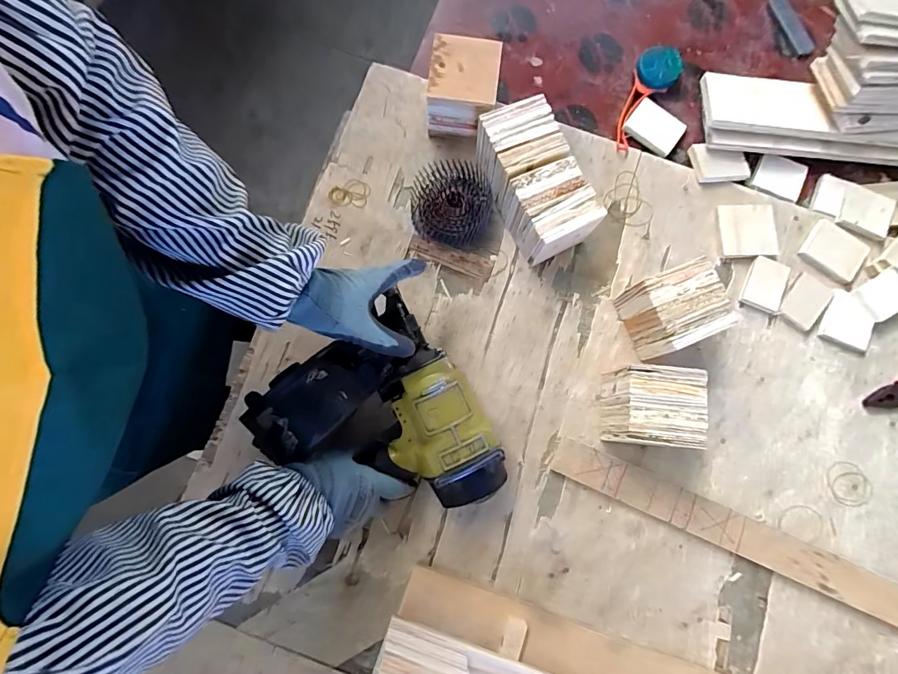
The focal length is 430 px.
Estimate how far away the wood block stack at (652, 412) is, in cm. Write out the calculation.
Endpoints: (598, 407), (708, 407)
True span ≈ 13.6 cm
Span in pixels = 708 - 598 = 110 px
Depth = focal length · true span / span in pixels = 430 · 13.6 / 110 = 53.2 cm
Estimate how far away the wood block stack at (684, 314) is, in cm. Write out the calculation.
Endpoints: (627, 335), (725, 286)
True span ≈ 14.2 cm
Span in pixels = √((725 - 627)² + (335 - 286)²) = 110 px
Depth = focal length · true span / span in pixels = 430 · 14.2 / 110 = 55.5 cm
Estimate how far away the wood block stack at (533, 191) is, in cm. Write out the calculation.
Endpoints: (496, 108), (571, 247)
True span ≈ 21.6 cm
Span in pixels = √((571 - 496)² + (247 - 108)²) = 158 px
Depth = focal length · true span / span in pixels = 430 · 21.6 / 158 = 58.8 cm
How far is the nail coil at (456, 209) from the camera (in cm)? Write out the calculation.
Endpoints: (452, 159), (452, 247)
True span ≈ 12.5 cm
Span in pixels = 247 - 159 = 88 px
Depth = focal length · true span / span in pixels = 430 · 12.5 / 88 = 61.1 cm
